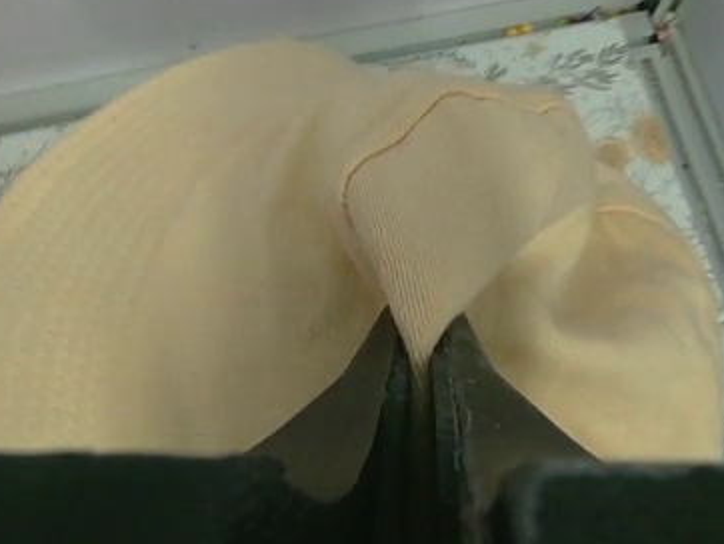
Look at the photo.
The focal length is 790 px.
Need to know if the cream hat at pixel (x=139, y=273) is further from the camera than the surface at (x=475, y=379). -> yes
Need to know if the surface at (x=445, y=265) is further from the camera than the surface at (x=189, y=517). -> yes
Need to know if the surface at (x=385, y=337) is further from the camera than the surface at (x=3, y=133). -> no
